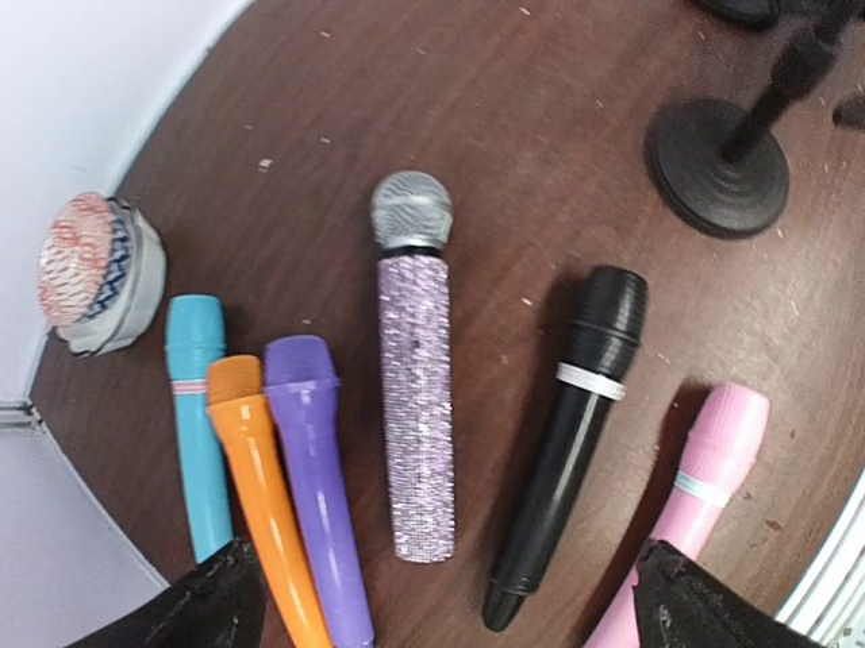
If a cursor moved straight across the picture from right to left, would it pass the smooth pink mic before the microphone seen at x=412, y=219?
Answer: yes
If the smooth pink mic should be pushed away from the microphone, do the fingers go on its right or left side in the camera image?
Answer: left
Hooking the separate stand seen at x=717, y=161 and towing it rightward across the picture would take it which way, away from the centre or toward the centre?
Answer: away from the centre
